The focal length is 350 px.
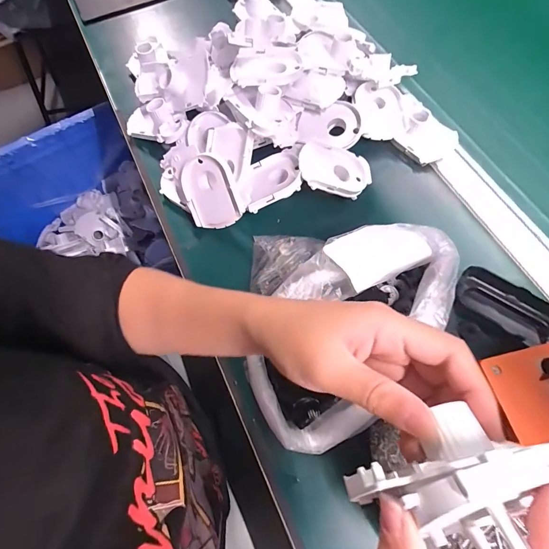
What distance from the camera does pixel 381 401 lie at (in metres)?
0.18

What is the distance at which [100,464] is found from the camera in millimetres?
204

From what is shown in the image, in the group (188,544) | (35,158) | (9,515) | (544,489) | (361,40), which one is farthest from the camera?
(35,158)

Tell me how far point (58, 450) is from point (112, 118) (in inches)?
27.15

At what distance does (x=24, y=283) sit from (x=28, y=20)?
1099 millimetres

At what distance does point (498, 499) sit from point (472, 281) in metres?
0.29

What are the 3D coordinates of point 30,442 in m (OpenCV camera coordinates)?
(-0.132, 0.090, 0.180)

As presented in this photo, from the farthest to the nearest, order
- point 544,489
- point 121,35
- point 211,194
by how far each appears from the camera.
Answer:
point 121,35, point 211,194, point 544,489

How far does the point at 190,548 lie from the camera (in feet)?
0.97

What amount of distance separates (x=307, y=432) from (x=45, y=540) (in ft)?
0.68

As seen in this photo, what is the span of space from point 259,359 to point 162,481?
118 mm

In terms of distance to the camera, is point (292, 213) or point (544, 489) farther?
point (292, 213)

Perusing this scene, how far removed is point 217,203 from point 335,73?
9.60 inches

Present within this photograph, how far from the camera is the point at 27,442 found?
179mm

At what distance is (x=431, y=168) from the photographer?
0.47 m

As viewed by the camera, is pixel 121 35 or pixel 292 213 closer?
pixel 292 213

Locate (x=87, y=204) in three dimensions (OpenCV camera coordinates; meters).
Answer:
(-0.448, -0.168, 0.780)

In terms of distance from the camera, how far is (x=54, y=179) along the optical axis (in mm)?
713

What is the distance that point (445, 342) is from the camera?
184 millimetres

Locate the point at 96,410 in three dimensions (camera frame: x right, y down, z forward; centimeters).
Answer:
(-11.1, 8.4, 21.2)

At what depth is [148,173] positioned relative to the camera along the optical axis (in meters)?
0.44

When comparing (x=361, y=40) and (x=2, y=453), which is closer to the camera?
(x=2, y=453)

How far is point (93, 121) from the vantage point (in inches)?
26.78
